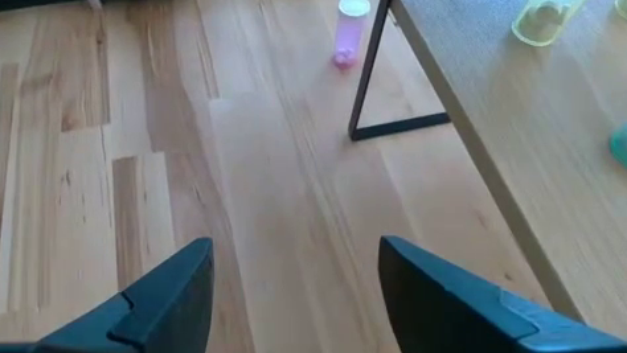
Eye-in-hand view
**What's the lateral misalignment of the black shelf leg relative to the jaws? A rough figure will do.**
right: 109 mm

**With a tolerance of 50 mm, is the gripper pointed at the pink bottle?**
no

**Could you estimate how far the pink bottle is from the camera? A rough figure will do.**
~362 mm

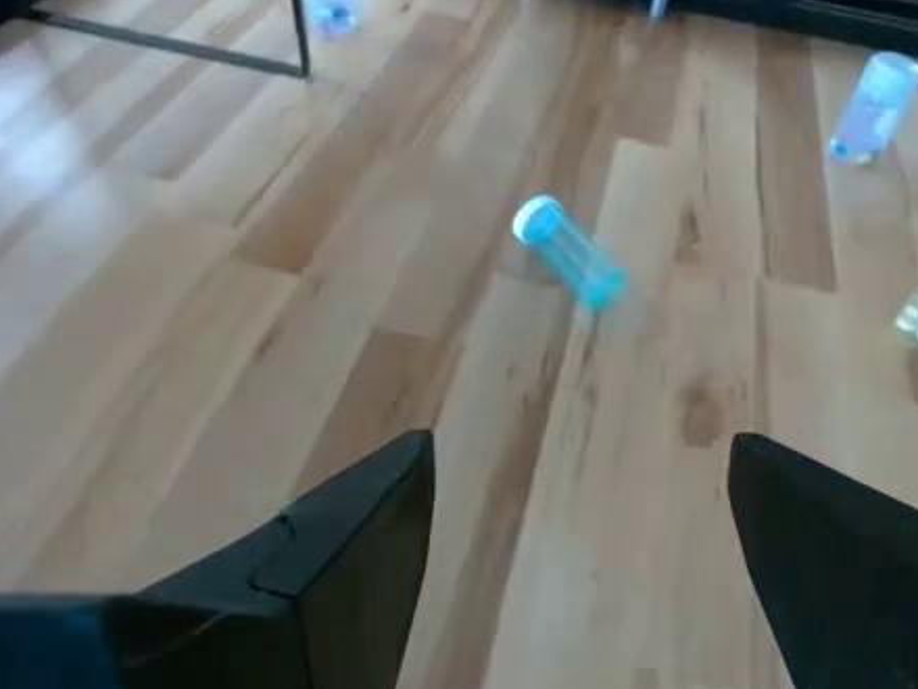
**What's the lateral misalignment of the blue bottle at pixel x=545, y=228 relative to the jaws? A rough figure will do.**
left: 5 mm

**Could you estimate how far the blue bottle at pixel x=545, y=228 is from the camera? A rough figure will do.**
~340 mm

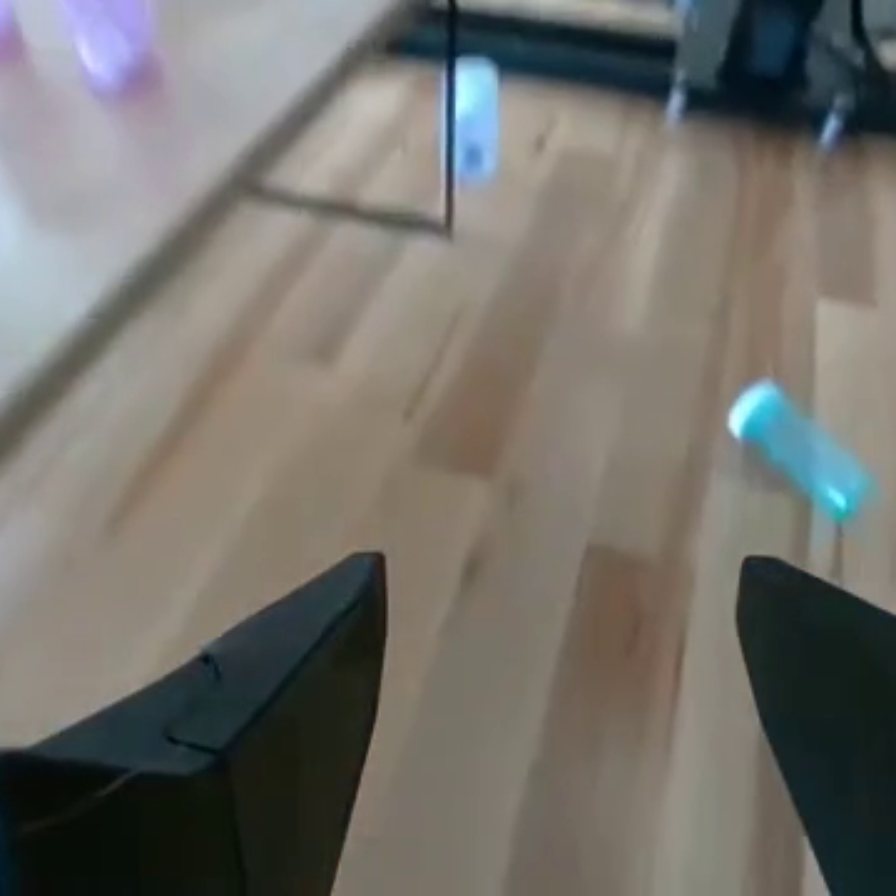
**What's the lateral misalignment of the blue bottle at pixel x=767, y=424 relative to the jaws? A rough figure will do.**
right: 102 mm

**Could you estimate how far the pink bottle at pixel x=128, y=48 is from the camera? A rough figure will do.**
~247 mm

